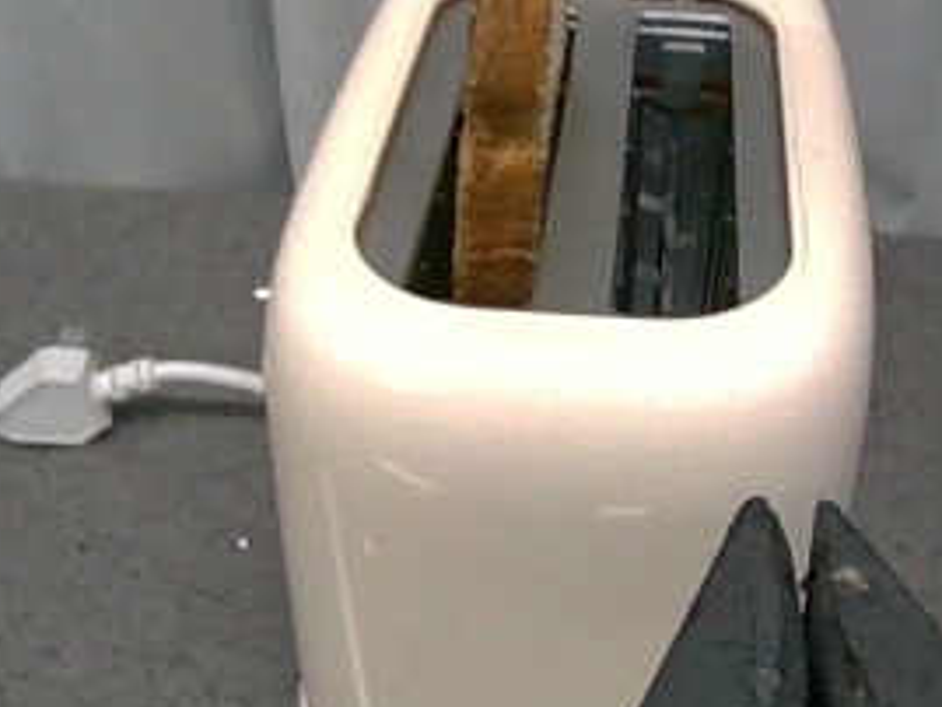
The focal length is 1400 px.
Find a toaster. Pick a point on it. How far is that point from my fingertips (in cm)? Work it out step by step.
Where the fingertips would meet: at (784, 550), depth ≈ 10.2 cm
Toaster: at (516, 484), depth ≈ 26.8 cm
Ahead = object depth - fingertip depth = 26.8 - 10.2 = 16.6 cm
Right of the fingertips ≈ -3.4 cm
Down from the fingertips ≈ 1.7 cm
Straight-line distance = √(ahead² + right² + down²) = √(16.6² + (-3.4)² + 1.7²) = 17.0 cm
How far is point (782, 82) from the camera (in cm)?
34.4
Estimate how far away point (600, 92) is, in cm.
34.4
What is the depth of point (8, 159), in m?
0.60
